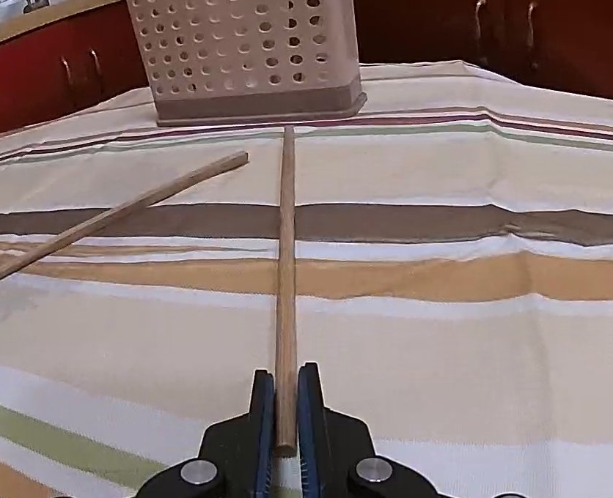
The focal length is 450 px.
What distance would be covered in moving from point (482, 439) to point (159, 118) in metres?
0.376

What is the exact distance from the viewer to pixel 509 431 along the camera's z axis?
106mm

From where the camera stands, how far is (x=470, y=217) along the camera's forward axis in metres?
0.191

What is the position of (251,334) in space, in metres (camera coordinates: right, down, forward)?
(-0.019, 0.029, 0.151)

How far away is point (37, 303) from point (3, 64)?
0.777m

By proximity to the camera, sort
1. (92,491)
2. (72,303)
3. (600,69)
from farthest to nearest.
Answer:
1. (600,69)
2. (72,303)
3. (92,491)

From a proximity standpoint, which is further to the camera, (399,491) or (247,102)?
(247,102)

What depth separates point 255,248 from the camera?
0.194m

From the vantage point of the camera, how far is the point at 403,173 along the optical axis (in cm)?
23.5

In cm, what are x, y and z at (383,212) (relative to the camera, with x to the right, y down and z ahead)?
(3.6, -1.7, 20.5)

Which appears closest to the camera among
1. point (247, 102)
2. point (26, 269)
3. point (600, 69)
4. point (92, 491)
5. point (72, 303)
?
point (92, 491)

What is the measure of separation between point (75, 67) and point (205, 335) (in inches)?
34.38

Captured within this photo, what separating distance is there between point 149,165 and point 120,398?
205 mm

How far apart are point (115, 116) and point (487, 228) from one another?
41.4 centimetres

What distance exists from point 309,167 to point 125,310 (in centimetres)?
13.5

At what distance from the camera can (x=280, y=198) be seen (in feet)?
0.746

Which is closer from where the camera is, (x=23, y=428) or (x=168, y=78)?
(x=23, y=428)

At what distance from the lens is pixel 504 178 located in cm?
21.8

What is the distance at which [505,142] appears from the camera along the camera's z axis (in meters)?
0.256

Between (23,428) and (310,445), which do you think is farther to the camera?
(23,428)

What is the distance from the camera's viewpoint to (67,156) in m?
0.363

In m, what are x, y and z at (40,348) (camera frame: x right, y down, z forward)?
(-0.108, 0.039, 0.156)

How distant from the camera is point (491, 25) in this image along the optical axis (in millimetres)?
568
